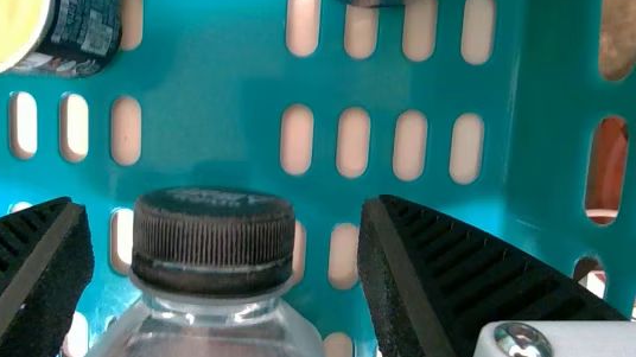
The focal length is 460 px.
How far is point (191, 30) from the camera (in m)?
0.148
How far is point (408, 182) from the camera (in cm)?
14.9
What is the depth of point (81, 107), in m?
0.153
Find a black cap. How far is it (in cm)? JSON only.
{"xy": [204, 241], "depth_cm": 9.7}
